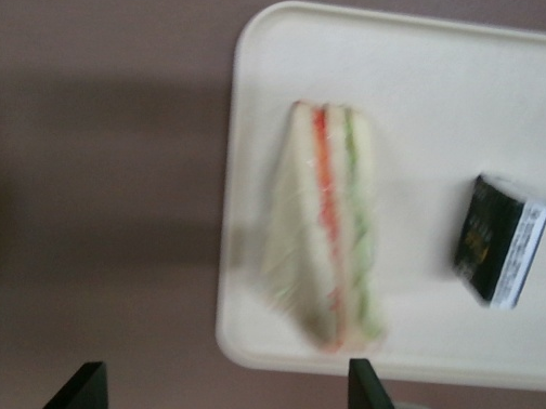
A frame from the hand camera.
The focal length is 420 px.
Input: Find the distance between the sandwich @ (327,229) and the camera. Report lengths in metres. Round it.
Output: 0.24 m
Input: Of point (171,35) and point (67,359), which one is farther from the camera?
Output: point (67,359)
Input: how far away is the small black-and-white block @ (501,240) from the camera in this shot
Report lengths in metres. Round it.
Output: 0.25 m
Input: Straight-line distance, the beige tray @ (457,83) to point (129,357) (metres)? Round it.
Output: 0.33 m
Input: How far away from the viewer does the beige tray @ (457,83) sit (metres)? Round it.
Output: 0.27 m
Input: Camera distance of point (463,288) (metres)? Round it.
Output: 0.32 m
